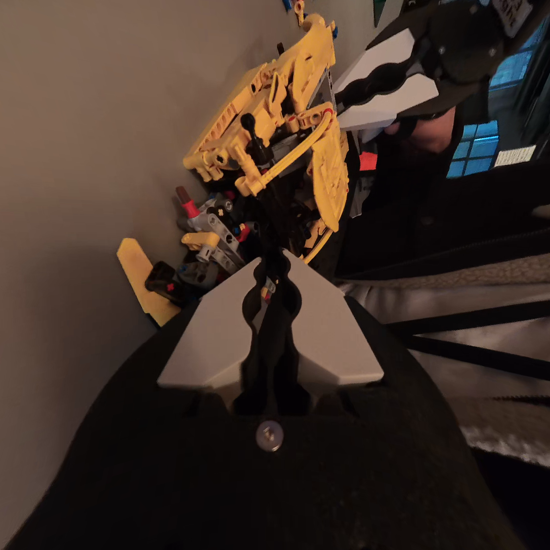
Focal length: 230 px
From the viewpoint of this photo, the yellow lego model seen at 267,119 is 12.9 centimeters away.
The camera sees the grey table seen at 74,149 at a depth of 9.3 centimeters.
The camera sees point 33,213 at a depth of 8.5 centimeters.
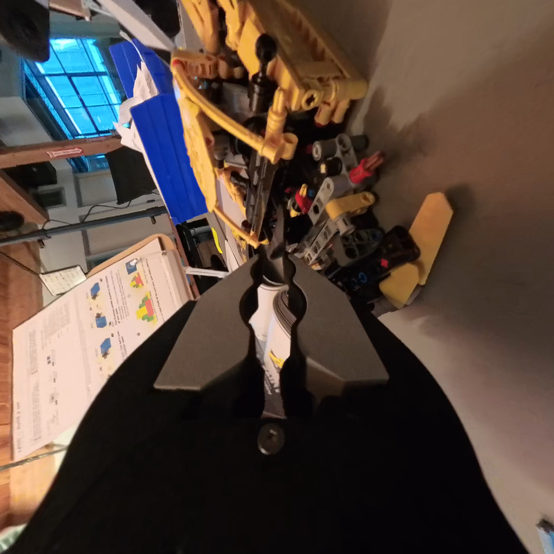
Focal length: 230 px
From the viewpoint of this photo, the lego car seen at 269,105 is 10.0 centimeters away.
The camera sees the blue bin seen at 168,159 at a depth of 45.6 centimeters.
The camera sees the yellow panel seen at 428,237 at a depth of 9.2 centimeters.
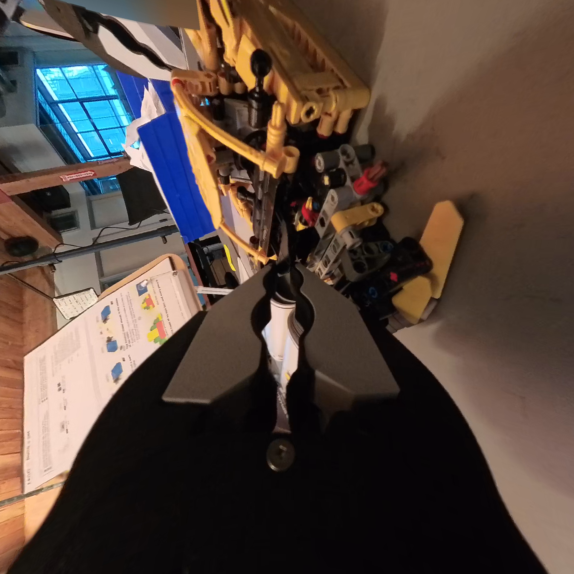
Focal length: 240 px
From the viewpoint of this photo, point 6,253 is 378.0 centimeters away.
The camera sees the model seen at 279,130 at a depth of 9.6 centimeters.
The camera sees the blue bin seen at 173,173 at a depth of 45.7 centimeters.
